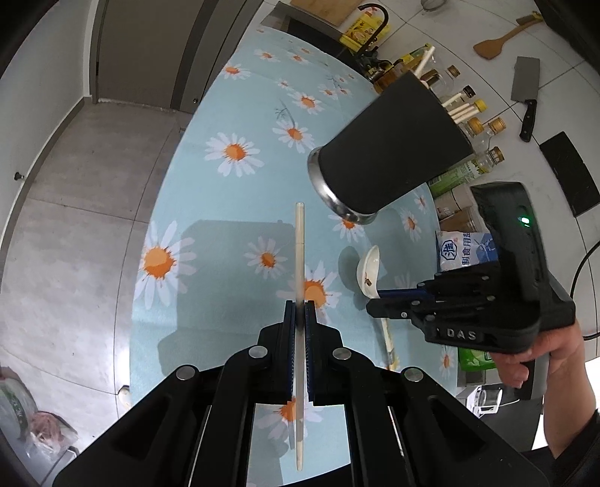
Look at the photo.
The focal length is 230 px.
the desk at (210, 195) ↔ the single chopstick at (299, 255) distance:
0.11 metres
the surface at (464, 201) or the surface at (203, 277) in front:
The surface at (203, 277)
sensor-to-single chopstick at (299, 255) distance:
0.13 metres
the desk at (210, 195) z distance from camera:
0.19 metres
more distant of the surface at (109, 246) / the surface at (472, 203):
The surface at (109, 246)
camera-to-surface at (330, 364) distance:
0.08 metres
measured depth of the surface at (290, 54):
0.39 metres
